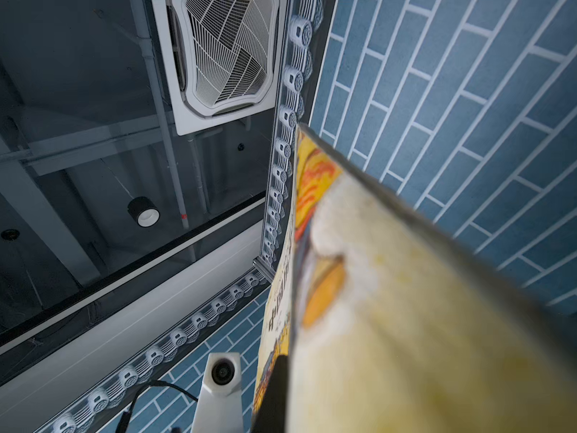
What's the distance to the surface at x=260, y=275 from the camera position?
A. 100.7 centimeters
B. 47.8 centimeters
A. 100.7 centimeters
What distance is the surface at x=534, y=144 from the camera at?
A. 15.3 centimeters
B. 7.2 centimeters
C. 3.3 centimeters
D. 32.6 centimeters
D. 32.6 centimeters
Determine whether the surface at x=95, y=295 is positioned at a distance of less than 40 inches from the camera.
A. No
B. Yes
A. No
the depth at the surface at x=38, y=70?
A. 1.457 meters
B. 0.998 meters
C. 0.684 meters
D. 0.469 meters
A. 1.457 meters
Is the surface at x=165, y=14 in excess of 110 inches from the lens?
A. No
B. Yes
A. No
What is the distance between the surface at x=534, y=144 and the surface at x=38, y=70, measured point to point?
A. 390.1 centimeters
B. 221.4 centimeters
B. 221.4 centimeters
